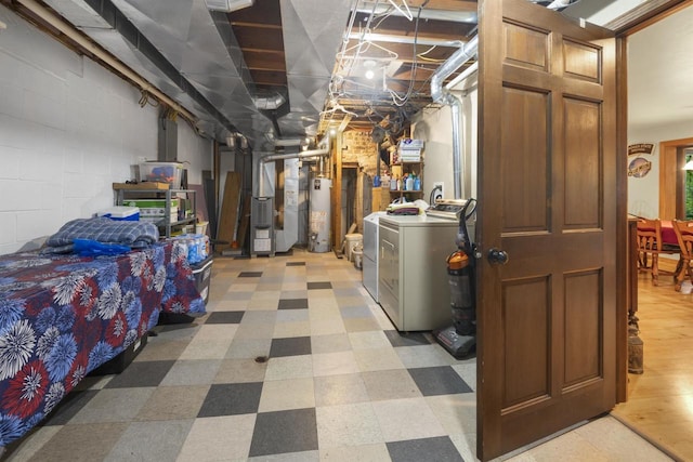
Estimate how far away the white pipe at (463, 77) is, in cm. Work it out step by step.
Opposite edges: (446, 89), (478, 64)
Physical size ~ 40.4 cm
Apparent size = sqrt((478 - 446)**2 + (89 - 64)**2) = 41 px
Focal length ~ 320 px
Distance = focal length * physical size / apparent size = 320 * 40.4 / 41 = 315.3 cm
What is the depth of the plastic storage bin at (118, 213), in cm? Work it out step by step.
Opposite edges: (96, 213), (140, 215)
Physical size ~ 37.9 cm
Apparent size = sqrt((140 - 96)**2 + (215 - 213)**2) = 44 px
Distance = focal length * physical size / apparent size = 320 * 37.9 / 44 = 275.6 cm
